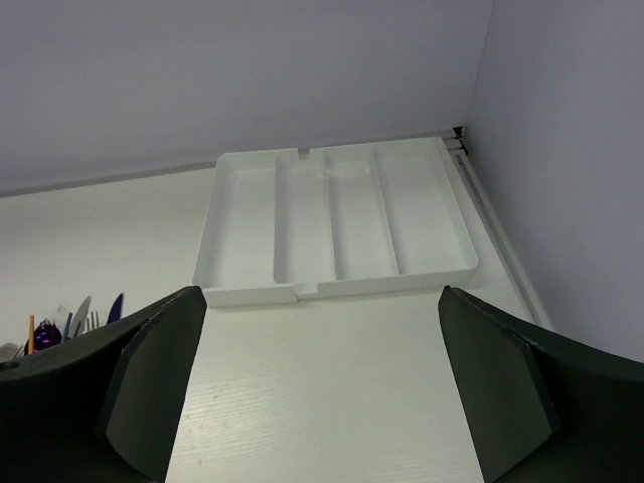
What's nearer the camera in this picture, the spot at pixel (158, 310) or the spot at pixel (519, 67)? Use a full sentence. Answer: In the comparison between the spot at pixel (158, 310) and the spot at pixel (519, 67), the closer to the camera is the spot at pixel (158, 310).
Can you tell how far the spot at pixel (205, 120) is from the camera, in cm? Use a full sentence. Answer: Along the camera's viewing axis, the spot at pixel (205, 120) is 67.1 centimetres out.
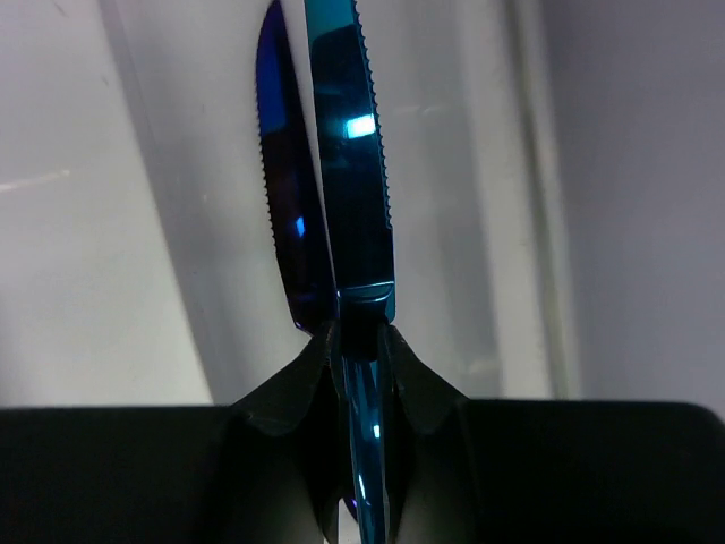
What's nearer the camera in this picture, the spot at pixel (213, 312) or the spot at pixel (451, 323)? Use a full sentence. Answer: In the comparison between the spot at pixel (213, 312) and the spot at pixel (451, 323), the closer to the camera is the spot at pixel (213, 312).
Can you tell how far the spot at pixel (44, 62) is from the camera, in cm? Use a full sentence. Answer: Along the camera's viewing axis, the spot at pixel (44, 62) is 13.7 centimetres out.
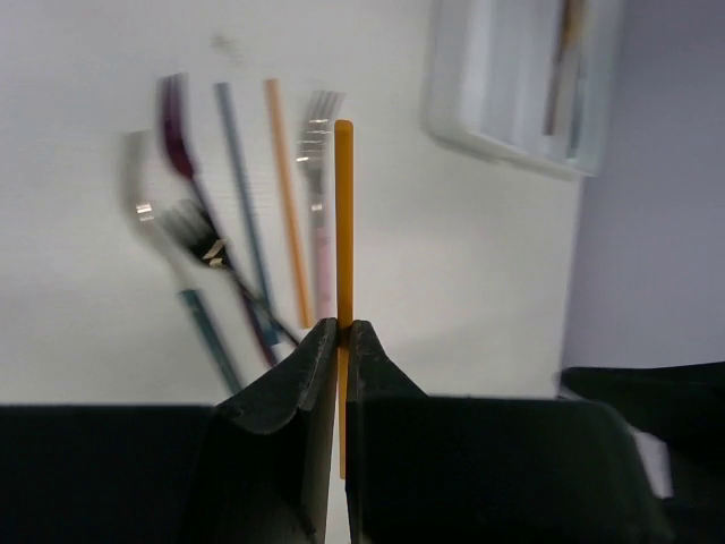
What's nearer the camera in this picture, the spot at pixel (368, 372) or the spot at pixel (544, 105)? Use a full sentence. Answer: In the comparison between the spot at pixel (368, 372) and the spot at pixel (544, 105), the closer to the camera is the spot at pixel (368, 372).
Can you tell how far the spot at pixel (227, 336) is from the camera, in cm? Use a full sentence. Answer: Along the camera's viewing axis, the spot at pixel (227, 336) is 31.2 centimetres out.
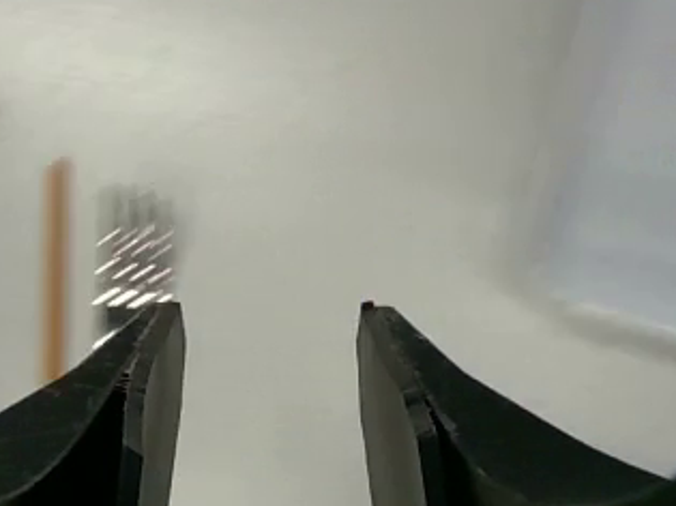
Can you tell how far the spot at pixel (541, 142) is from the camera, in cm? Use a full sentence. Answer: Along the camera's viewing axis, the spot at pixel (541, 142) is 30.9 centimetres out.
